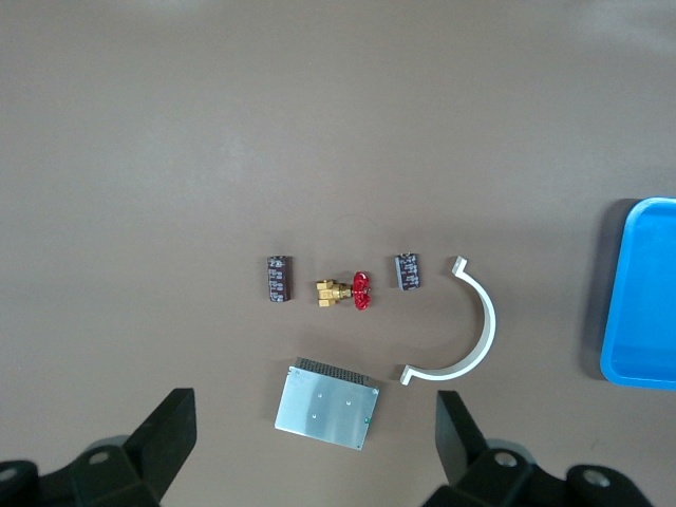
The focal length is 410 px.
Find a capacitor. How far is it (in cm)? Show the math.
Location: (279, 277)
Opposite edges: (279, 256), (279, 301)
Span in the image = 301 - 256 = 45 px
Real span: about 6.3 cm
Depth = focal length * real span / span in the image = 410 * 6.3 / 45 = 57.4 cm
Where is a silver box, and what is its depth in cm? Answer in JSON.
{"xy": [326, 410], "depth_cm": 58.1}
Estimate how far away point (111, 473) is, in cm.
9.8
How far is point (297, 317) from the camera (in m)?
0.601
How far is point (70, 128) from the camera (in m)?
0.571
